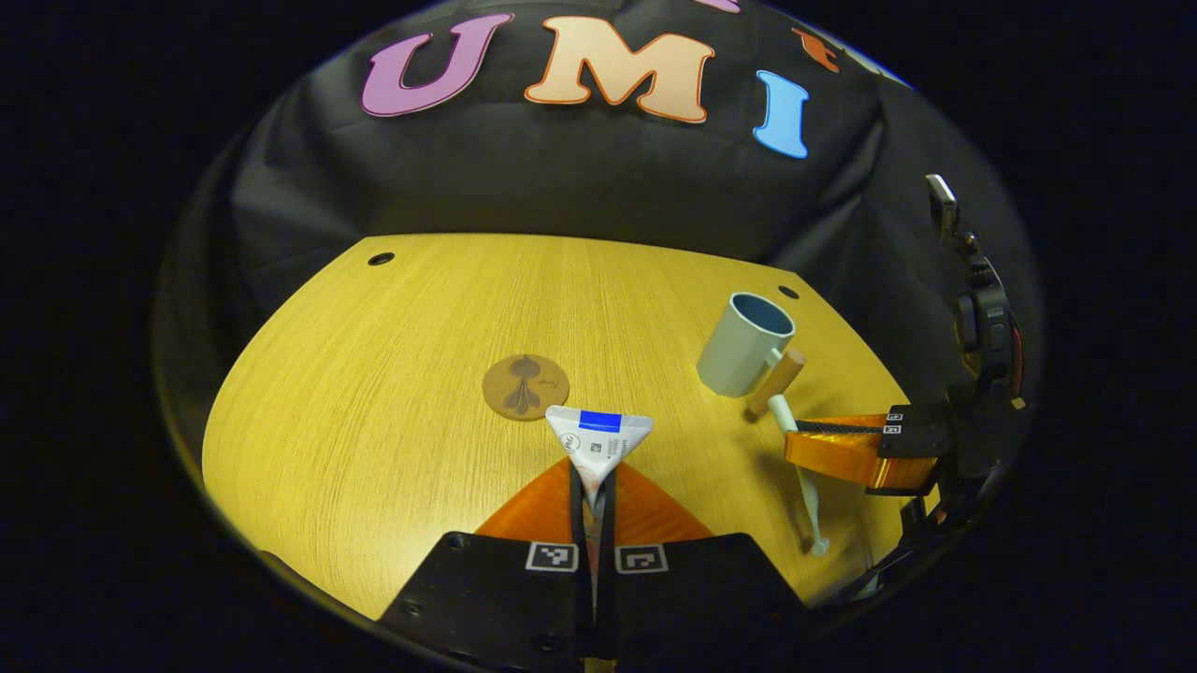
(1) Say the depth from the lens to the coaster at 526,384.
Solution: About 27.9 cm
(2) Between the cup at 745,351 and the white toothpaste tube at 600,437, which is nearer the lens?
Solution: The white toothpaste tube
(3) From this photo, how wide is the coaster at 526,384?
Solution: About 8.3 cm
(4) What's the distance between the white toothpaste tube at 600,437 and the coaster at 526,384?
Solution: About 16.7 cm
